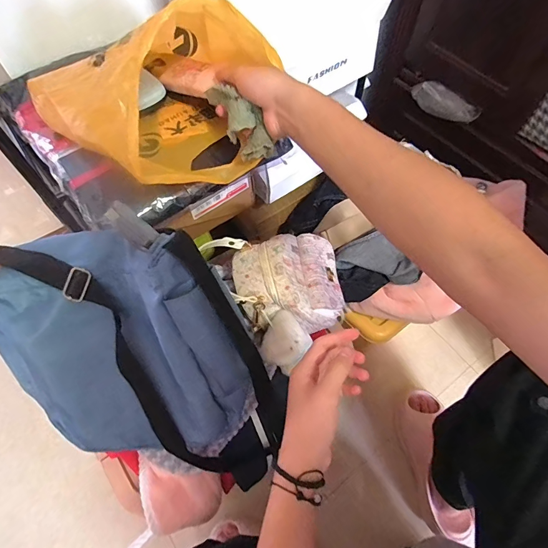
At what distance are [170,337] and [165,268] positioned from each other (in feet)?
0.256

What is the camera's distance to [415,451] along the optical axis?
0.793 m

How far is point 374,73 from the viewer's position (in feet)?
3.305

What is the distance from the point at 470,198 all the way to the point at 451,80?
78.8 cm

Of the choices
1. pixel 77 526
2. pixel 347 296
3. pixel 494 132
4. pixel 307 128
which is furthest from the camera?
pixel 494 132

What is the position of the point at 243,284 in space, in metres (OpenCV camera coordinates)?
(-0.044, 0.016, 0.516)

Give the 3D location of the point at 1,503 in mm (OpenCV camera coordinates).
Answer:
(-593, 499, 771)

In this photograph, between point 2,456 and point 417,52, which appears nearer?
point 2,456

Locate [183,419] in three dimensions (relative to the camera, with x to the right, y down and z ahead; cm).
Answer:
(-11.1, 18.0, 43.8)

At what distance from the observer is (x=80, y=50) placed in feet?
1.966

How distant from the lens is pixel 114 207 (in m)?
0.331

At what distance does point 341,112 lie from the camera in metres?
0.335

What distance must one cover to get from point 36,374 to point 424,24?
1.067 metres

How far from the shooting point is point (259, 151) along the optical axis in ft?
1.333

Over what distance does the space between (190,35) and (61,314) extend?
14.69 inches

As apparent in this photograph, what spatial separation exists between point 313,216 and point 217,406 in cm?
41.8

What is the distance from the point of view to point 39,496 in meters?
0.773

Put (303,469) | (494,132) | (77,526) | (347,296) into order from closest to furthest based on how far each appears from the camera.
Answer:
(303,469) → (347,296) → (77,526) → (494,132)

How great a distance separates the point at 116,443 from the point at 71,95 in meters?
0.421

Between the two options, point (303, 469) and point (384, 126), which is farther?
point (384, 126)

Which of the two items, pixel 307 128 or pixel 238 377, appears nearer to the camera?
pixel 307 128

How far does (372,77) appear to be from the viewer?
102.1cm

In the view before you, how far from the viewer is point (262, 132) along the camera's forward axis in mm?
404
